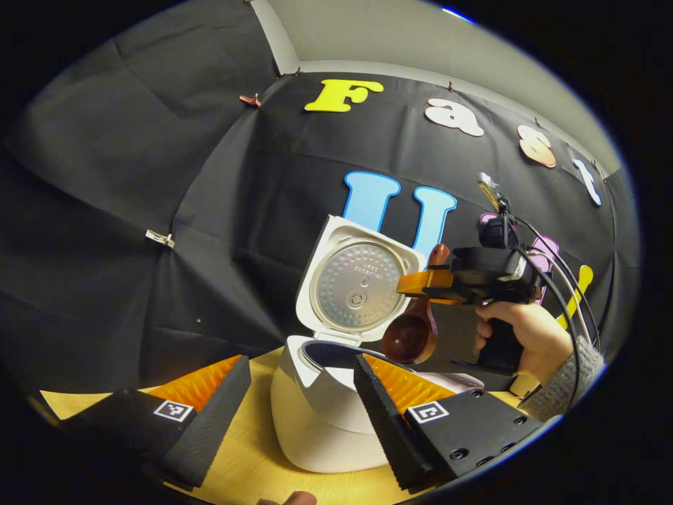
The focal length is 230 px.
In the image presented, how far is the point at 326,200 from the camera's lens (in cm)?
62.9

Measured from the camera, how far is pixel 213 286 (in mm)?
615

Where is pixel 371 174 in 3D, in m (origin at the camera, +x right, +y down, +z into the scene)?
(0.109, -0.258, 0.616)

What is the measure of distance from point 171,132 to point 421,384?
2.460 ft

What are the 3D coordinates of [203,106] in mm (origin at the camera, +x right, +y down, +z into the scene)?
(-401, -543, 480)

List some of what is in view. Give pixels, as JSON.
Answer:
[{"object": "dark wooden spoon", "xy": [411, 334]}, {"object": "white rice cooker", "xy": [315, 428]}]

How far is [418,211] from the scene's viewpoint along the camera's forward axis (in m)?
0.584

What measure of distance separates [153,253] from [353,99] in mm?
957

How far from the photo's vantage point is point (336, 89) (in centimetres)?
74.3

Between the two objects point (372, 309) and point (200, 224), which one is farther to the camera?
point (200, 224)

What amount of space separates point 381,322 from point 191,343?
1.905 feet

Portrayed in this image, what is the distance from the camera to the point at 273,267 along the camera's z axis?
0.649 metres

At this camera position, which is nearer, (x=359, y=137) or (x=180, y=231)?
(x=180, y=231)

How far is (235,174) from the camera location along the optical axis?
67.1 cm

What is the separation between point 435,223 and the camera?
0.572 metres

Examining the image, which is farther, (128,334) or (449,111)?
(449,111)

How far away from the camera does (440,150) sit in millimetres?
609

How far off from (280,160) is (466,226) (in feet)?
2.035
